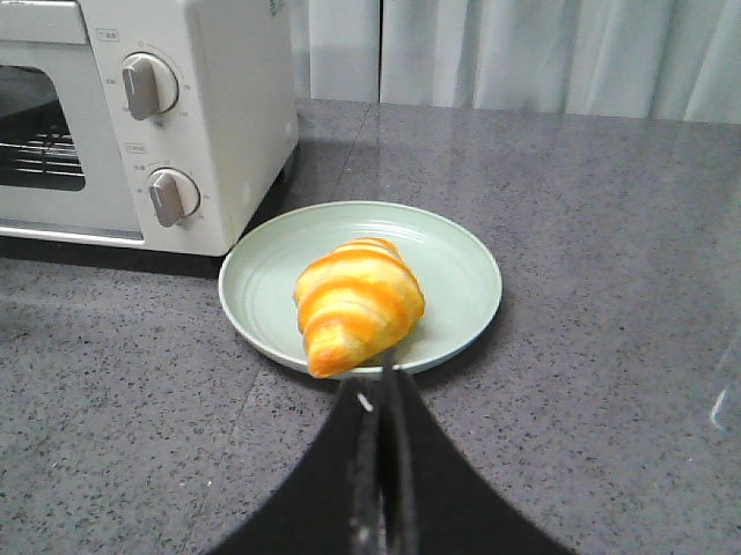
Question: To line up sideways with the white TOSHIBA oven @ x=147, y=110, should the gripper move to the left or to the right?
A: right B: left
Answer: B

Question: Hey, quick one: is the bread @ x=359, y=300 or the plate @ x=456, y=271 farther from the gripper's fingertips?
A: the plate B: the bread
Answer: A

Question: Looking from the bread @ x=359, y=300 in the image, is the white TOSHIBA oven @ x=147, y=110 up or down?
A: up B: down
Answer: A

Question: Does the gripper overshoot the white TOSHIBA oven @ x=147, y=110 with its fingertips when it advances 40 cm in its pointing direction?
A: No B: Yes
Answer: B

